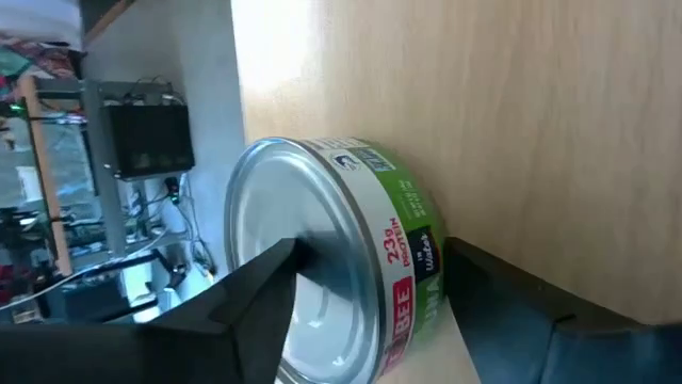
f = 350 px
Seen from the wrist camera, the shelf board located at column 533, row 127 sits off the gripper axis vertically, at 1.6 inches up.
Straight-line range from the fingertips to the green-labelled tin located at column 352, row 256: 0.8 inches.
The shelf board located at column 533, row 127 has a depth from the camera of 3.4 inches.
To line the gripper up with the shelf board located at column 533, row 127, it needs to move 1.5 inches right.
